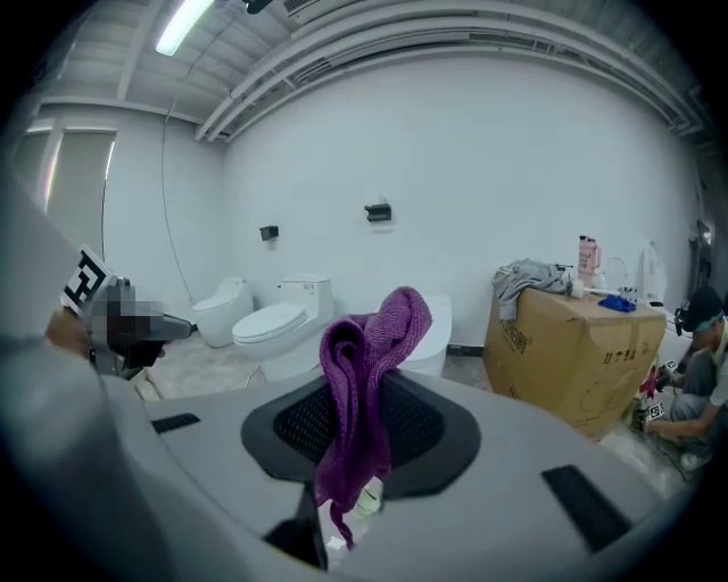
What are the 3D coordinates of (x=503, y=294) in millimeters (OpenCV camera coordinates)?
(707, 35, 752)

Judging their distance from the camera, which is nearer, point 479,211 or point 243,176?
point 479,211

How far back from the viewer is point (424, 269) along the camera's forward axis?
3.836 ft

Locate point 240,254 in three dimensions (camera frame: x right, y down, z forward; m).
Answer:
(-1.560, -0.424, 1.834)

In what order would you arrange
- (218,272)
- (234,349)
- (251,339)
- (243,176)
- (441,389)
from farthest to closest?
(218,272), (243,176), (234,349), (251,339), (441,389)

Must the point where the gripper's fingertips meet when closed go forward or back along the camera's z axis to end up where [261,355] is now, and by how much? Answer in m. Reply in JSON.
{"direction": "forward", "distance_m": 0.730}

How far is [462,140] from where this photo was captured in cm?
85.1

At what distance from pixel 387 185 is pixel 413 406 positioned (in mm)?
1316

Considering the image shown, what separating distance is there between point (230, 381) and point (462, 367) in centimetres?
166.4

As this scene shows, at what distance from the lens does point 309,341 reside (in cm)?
116.3

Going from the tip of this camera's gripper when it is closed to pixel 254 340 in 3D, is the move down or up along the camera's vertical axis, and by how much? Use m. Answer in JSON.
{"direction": "down", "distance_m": 0.214}

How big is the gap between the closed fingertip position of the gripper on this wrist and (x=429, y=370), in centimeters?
55.0

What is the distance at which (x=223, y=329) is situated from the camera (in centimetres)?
135.0

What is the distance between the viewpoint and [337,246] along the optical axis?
1.364 metres

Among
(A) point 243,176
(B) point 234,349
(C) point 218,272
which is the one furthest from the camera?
(C) point 218,272

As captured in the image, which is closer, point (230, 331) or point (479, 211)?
point (479, 211)

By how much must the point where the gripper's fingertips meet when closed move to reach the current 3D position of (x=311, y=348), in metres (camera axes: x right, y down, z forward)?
(-0.391, 0.380, 1.059)

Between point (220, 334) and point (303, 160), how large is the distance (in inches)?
70.82

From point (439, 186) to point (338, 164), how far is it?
0.804 meters

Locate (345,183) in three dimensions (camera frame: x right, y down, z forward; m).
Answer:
(-0.166, -0.818, 1.216)

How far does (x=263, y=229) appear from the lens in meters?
1.501

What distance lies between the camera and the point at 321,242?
1.408 m

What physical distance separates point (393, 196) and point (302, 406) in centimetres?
128.8

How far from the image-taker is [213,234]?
69.57 inches

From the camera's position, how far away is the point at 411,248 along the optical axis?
45.95 inches

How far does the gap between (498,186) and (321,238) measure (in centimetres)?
137.3

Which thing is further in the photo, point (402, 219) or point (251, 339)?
point (402, 219)
